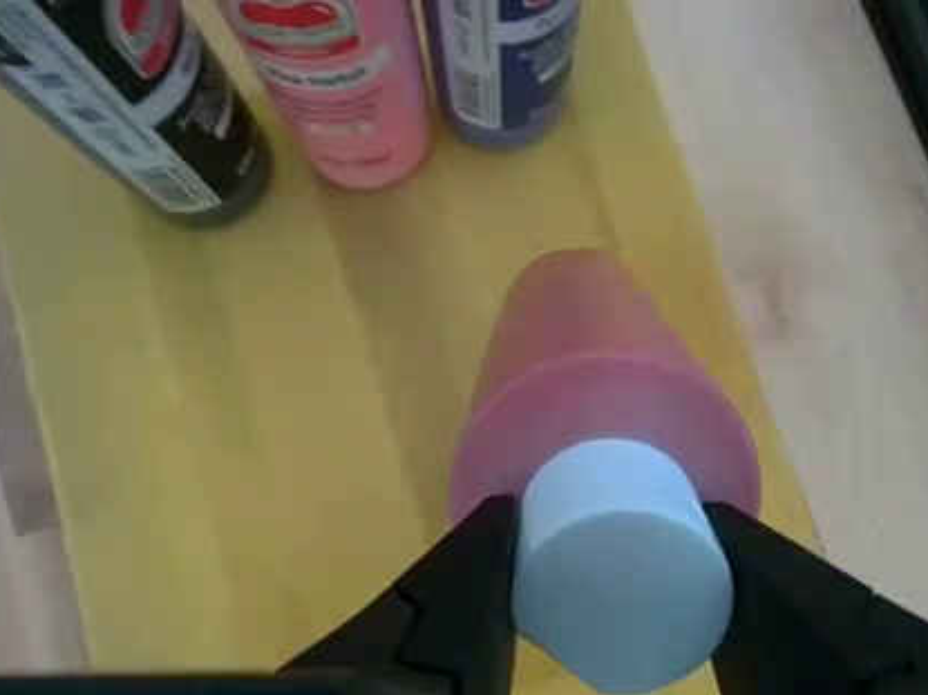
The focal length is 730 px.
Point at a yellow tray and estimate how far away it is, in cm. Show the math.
Location: (253, 349)
Opposite edges: (35, 384), (703, 228)
Apparent size = sqrt((703 - 35)^2 + (384 - 228)^2) = 686 px
Actual size: about 24.5 cm
Distance from the camera = focal length * actual size / apparent size = 730 * 24.5 / 686 = 26.1 cm
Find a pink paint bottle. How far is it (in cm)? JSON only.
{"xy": [332, 48], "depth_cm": 18.2}
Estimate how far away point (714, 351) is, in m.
0.266
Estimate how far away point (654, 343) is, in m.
0.119
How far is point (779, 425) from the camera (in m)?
0.264
